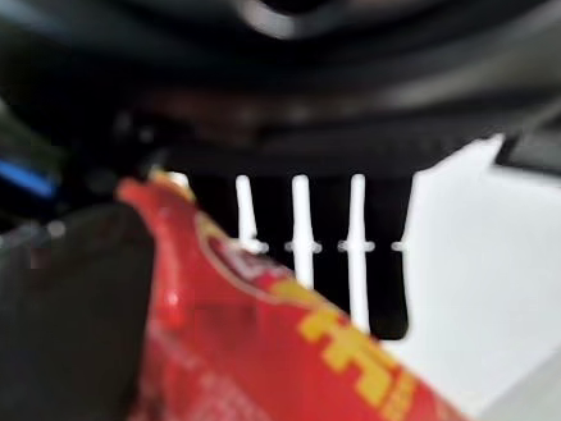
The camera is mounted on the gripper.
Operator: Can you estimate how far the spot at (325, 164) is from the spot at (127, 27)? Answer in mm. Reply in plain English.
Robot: Around 36 mm.
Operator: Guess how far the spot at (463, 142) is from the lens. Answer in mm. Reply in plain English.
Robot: It's about 69 mm away.
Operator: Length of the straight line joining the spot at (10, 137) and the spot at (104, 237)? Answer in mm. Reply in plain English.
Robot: Around 18 mm.
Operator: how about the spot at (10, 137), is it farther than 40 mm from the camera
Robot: yes
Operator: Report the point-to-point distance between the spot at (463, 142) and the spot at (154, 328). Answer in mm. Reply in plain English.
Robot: About 76 mm, straight-line.
